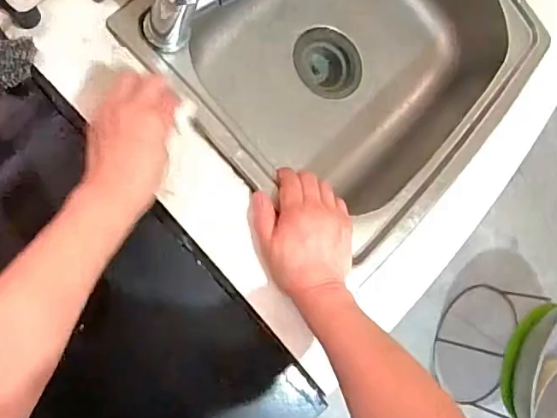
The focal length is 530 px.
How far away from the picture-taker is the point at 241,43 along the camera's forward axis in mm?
696

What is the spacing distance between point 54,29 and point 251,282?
324 millimetres

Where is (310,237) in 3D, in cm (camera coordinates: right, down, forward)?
(3.1, 2.6, 50.3)

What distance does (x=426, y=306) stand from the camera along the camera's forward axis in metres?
1.422

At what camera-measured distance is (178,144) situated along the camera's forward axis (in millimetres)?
508

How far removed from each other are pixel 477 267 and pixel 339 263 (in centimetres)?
118.0

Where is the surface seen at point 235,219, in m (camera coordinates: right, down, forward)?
(-0.043, 0.010, 0.520)

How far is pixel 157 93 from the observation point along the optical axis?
17.38 inches

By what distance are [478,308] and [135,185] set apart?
56.31 inches

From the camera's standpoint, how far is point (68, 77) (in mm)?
480

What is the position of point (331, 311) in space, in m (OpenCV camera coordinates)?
(0.049, 0.089, 0.466)

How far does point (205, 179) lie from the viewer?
0.512m

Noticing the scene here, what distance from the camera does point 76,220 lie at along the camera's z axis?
0.377 meters

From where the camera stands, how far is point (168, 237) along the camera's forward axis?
1.658ft

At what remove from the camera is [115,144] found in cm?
42.5
